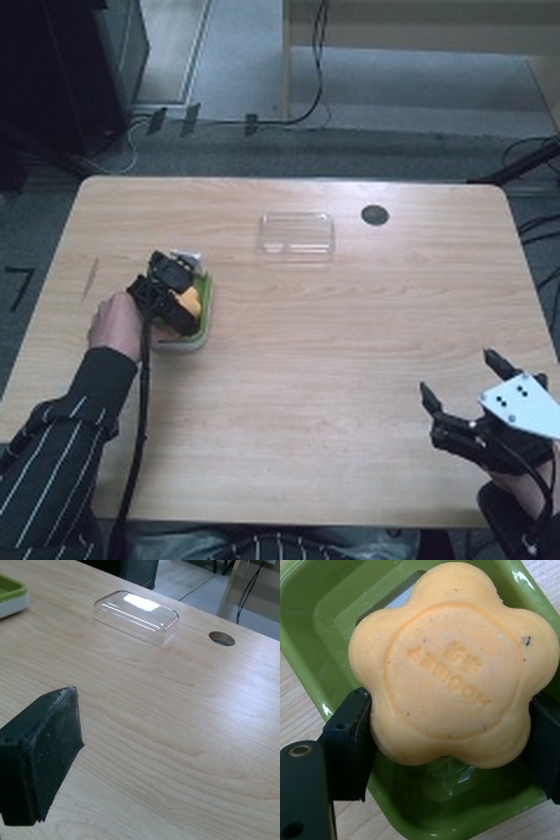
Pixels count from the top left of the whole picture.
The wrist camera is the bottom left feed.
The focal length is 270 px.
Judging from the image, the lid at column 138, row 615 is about 134 millimetres long.
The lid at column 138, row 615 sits 421 millimetres from the camera.
